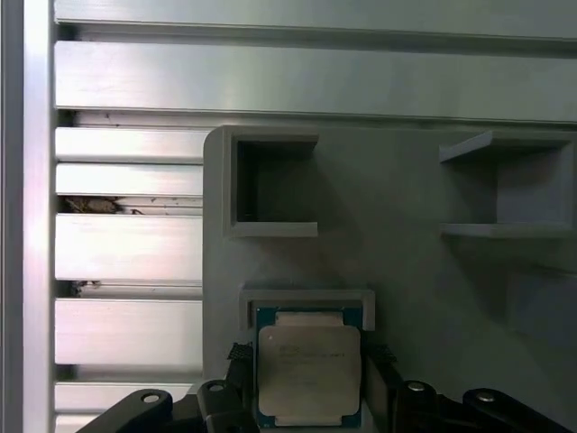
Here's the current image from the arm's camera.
Is the grey holder located at (406, 180) in excess of 10 centimetres from the lens? Reply YES or NO. YES
is the cpu located at (308, 370) closer than 23 centimetres to the camera
Reply YES or NO. YES
Depth reading at the slatted aluminium counter located at (127, 244) in centimetres? Write numbers in words. seventeen centimetres
From this vantage point, how far off is the spot at (106, 173) in centimetres? Write numbers in words. seventeen centimetres
Along the viewing direction, how far away is the deeper square pocket located at (275, 185) in centimetres? Write numbers in words. sixteen centimetres
Please determine how far apart the grey holder located at (406, 180) and the deeper square pocket located at (275, 185) are. Use centimetres. Write numbers in words. six centimetres
